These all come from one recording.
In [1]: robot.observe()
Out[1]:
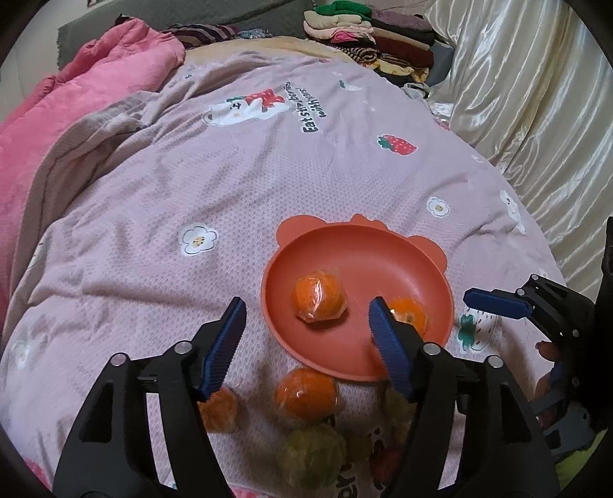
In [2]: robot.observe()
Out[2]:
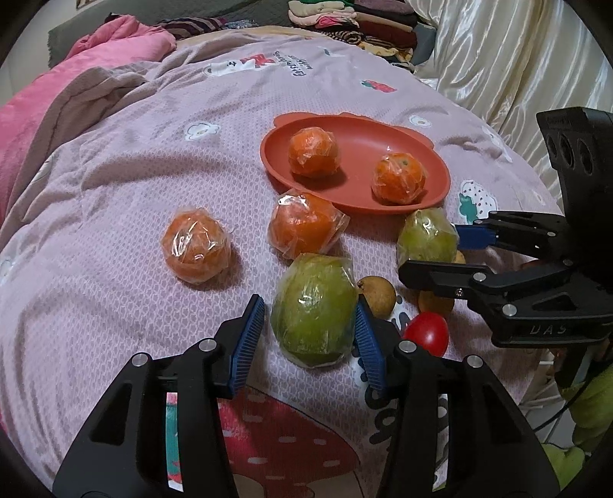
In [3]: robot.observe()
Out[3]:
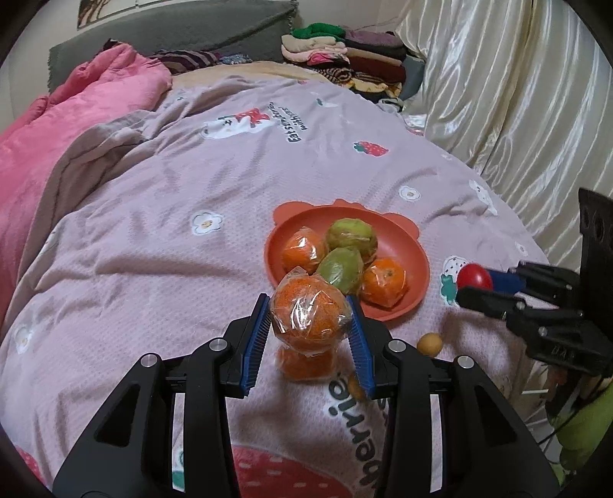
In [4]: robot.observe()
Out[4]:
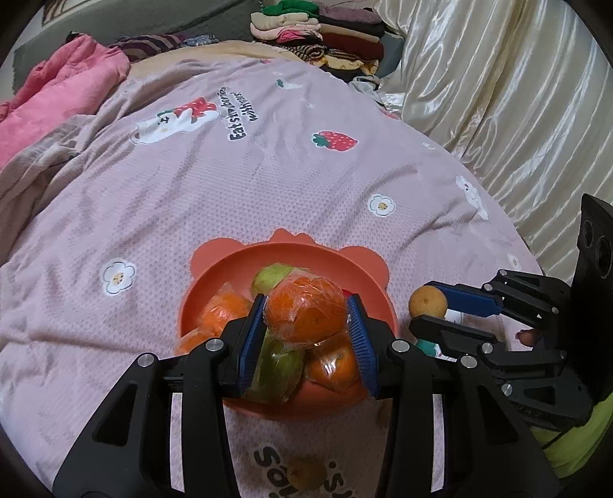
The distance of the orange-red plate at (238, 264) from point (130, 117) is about 37.5cm.
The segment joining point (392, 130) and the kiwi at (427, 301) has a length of 40.1cm.
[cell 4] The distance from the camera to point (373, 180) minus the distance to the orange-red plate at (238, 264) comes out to 9.6cm.
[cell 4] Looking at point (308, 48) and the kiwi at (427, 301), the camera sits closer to the kiwi at (427, 301).
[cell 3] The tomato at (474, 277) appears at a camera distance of 13.8cm.
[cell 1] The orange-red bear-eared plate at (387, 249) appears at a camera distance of 21.1cm.
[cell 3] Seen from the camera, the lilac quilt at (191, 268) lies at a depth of 18.7cm.
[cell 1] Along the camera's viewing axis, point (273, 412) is 13.3cm out.
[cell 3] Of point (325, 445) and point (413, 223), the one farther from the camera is point (413, 223).
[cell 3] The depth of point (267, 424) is 12.5cm.
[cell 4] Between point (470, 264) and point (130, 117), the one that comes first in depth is point (470, 264).
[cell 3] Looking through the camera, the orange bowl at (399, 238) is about 24.2cm away.
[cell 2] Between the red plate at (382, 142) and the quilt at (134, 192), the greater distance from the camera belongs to the red plate.
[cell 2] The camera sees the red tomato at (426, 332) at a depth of 11.1cm.
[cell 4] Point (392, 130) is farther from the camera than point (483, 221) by 9.9cm.
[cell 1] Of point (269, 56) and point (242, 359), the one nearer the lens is point (242, 359).
